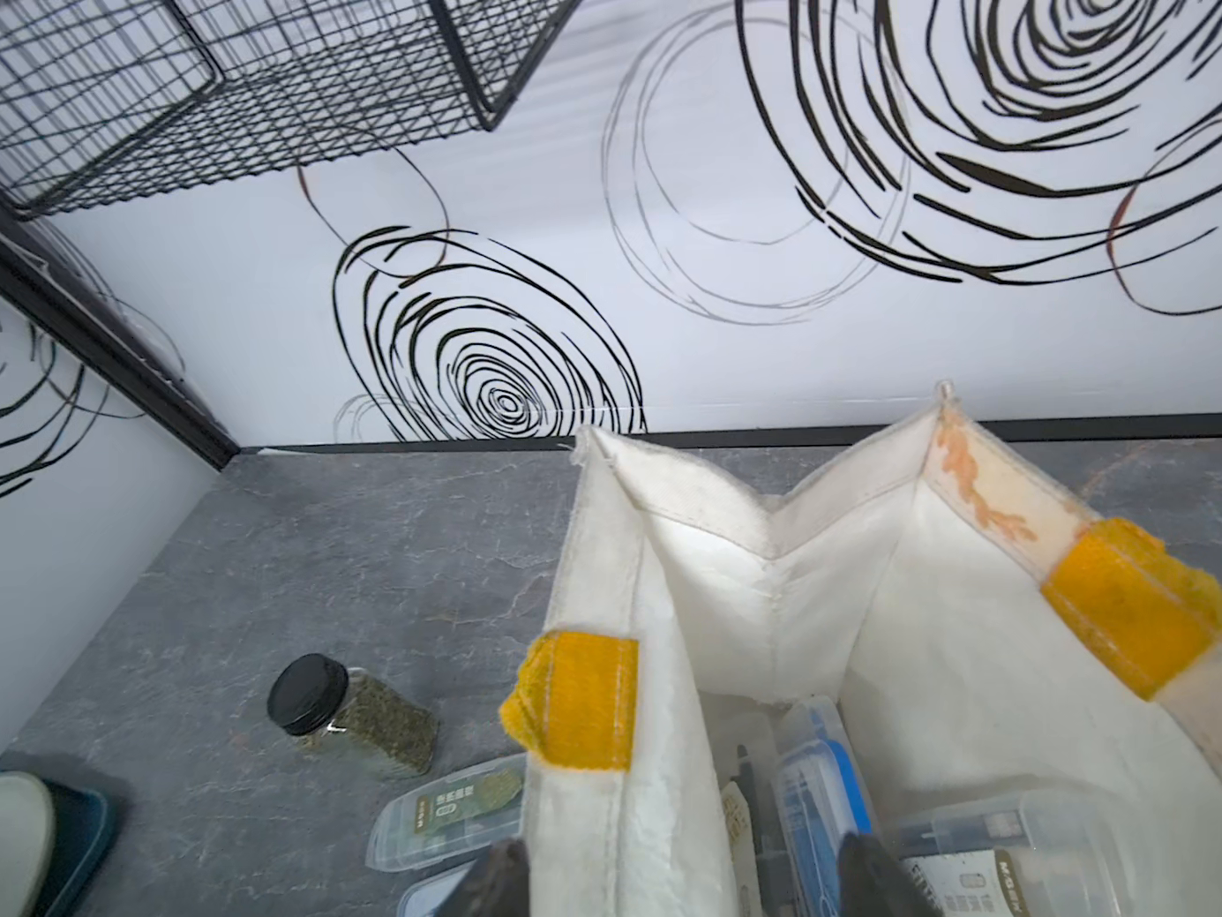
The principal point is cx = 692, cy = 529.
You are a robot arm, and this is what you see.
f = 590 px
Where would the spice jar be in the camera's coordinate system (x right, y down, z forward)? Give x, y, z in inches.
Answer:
[-8.0, 3.8, 13.5]
